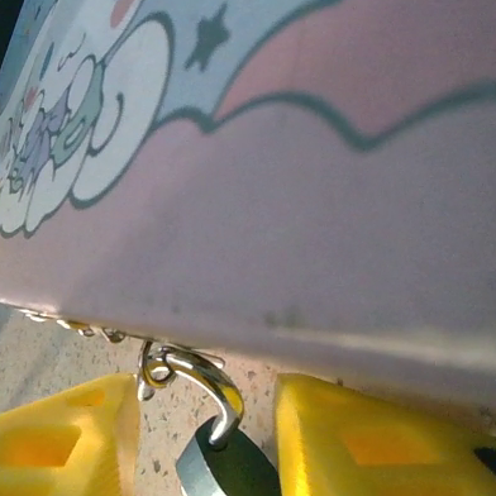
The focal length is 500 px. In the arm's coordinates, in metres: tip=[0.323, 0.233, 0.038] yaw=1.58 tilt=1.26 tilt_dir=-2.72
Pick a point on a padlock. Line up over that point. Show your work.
Padlock: pixel (222, 475)
Going straight down, the gripper lands at: (218, 400)
Offset right in the image: about -0.005 m
Offset up in the image: about -0.012 m
Image right, in the arm's axes = (cos(yaw), sin(yaw)) = (cos(1.58), sin(1.58)) = (-0.009, 1.000)
Image up, in the arm's axes = (-sin(yaw), cos(yaw)) = (-1.000, -0.009)
Move = offset right * image right + offset up * image up = -0.005 * (-0.009, 1.000) + (-0.012) * (-1.000, -0.009) = (0.012, -0.005) m
New position = tip + move = (0.323, 0.233) + (0.012, -0.005) = (0.335, 0.228) m
Length of the move = sqrt(0.012^2 + (-0.005)^2) = 0.013 m
Lined up already (within 0.02 m)? 0.013 < 0.02, so yes
